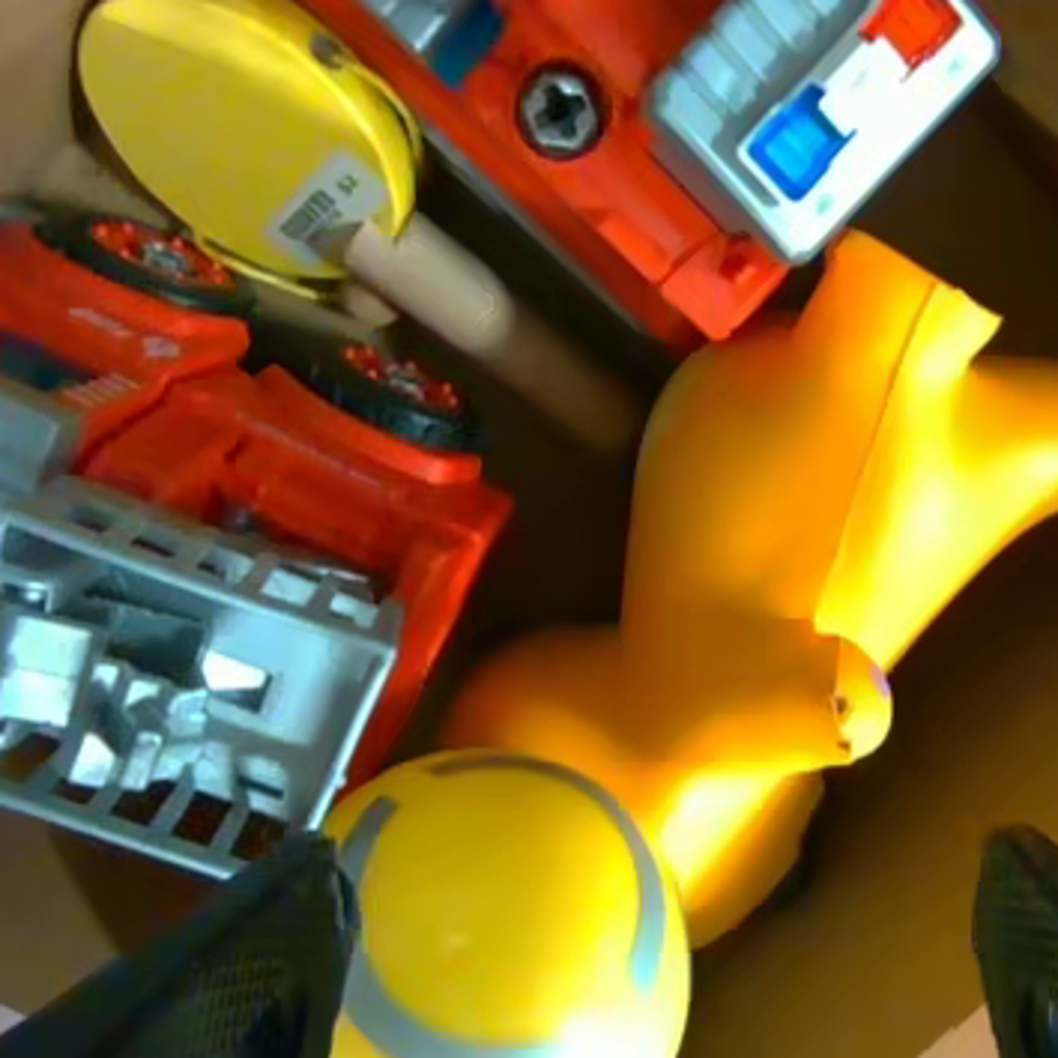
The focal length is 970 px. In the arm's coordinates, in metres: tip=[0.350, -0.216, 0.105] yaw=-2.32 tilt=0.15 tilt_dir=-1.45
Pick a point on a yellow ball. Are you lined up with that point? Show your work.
Yellow ball: at (518, 969)
Where the gripper would land: (625, 617)
Offset right in the image ≈ -0.015 m
Offset up in the image ≈ -0.021 m
Image right, in the arm's axes = (cos(yaw), sin(yaw)) = (cos(-2.32), sin(-2.32)) = (-0.681, -0.732)
Image up, in the arm's axes = (-sin(yaw), cos(yaw)) = (0.732, -0.681)
Move = offset right × image right + offset up × image up = -0.015 × (-0.681, -0.732) + (-0.021) × (0.732, -0.681) = (-0.005, 0.025) m
New position = tip + move = (0.350, -0.216) + (-0.005, 0.025) = (0.345, -0.191) m
Length of the move = √((-0.005)² + 0.025²) = 0.025 m
Lined up (within 0.02 m)? 0.025 ≥ 0.02, so no
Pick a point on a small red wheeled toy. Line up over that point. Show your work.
Small red wheeled toy: at (150, 524)
Where the gripper would land: (625, 617)
Offset right in the image ≈ -0.056 m
Offset up in the image ≈ 0.027 m
Image right, in the arm's axes = (cos(yaw), sin(yaw)) = (cos(-2.32), sin(-2.32)) = (-0.681, -0.732)
Image up, in the arm's axes = (-sin(yaw), cos(yaw)) = (0.732, -0.681)
Move = offset right × image right + offset up × image up = -0.056 × (-0.681, -0.732) + 0.027 × (0.732, -0.681) = (0.058, 0.023) m
New position = tip + move = (0.350, -0.216) + (0.058, 0.023) = (0.408, -0.193) m
Length of the move = √(0.058² + 0.023²) = 0.062 m
Lined up to begin with (within 0.02 m)? 0.062 ≥ 0.02, so no
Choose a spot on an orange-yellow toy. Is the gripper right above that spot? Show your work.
Orange-yellow toy: at (856, 455)
Where the gripper would land: (625, 617)
Offset right in the image ≈ 0.033 m
Offset up in the image ≈ 0.029 m
Image right, in the arm's axes = (cos(yaw), sin(yaw)) = (cos(-2.32), sin(-2.32)) = (-0.681, -0.732)
Image up, in the arm's axes = (-sin(yaw), cos(yaw)) = (0.732, -0.681)
Move = offset right × image right + offset up × image up = 0.033 × (-0.681, -0.732) + 0.029 × (0.732, -0.681) = (-0.001, -0.044) m
New position = tip + move = (0.350, -0.216) + (-0.001, -0.044) = (0.349, -0.260) m
Length of the move = √((-0.001)² + (-0.044)²) = 0.044 m
Lined up (within 0.02 m)? 0.044 ≥ 0.02, so no
